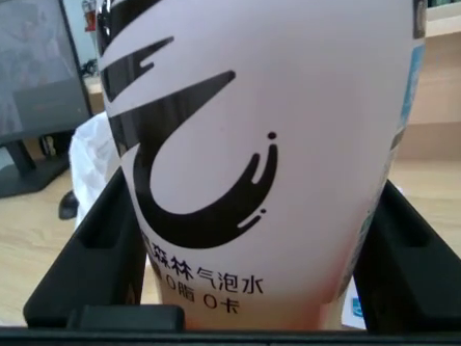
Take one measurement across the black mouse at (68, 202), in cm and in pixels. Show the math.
True span ≈ 5.1 cm
Edge pixels: (66, 219), (71, 190)
Span in the image = sqrt((71 - 66)^2 + (219 - 190)^2) = 29 px
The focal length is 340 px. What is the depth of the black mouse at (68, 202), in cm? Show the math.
Depth = focal length * true span / span in the image = 340 * 5.1 / 29 = 59.8 cm
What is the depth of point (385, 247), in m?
0.083
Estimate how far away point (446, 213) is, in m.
0.370
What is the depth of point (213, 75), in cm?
5.7
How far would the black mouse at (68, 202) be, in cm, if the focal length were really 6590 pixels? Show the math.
Depth = focal length * true span / span in the image = 6590 * 5.1 / 29 = 1158.9 cm
